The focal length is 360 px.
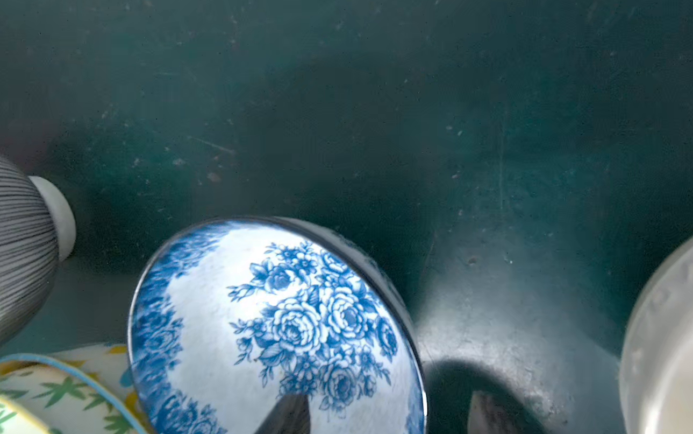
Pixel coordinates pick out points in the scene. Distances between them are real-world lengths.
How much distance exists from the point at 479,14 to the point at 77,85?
0.207m

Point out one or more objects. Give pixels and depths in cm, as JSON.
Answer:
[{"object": "small blue-and-white floral ceramic bowl", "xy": [278, 342], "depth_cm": 17.5}]

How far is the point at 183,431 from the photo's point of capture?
0.516ft

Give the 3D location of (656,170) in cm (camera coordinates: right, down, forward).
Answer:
(11.6, -1.6, 12.6)

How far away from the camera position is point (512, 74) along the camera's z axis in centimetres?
13.6

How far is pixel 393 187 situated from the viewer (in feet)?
0.523

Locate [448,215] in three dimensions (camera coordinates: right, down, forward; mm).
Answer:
(45, -1, 154)

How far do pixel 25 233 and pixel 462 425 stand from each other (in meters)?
0.219

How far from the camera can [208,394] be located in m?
0.166

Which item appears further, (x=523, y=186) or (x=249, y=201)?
(x=249, y=201)

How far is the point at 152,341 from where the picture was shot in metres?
0.154

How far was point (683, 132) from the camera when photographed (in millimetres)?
122

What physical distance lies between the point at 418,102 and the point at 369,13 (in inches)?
1.56

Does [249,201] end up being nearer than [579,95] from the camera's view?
No

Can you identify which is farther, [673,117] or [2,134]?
[2,134]

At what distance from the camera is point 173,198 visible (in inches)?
7.80

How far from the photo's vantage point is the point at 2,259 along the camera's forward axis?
16.5 centimetres
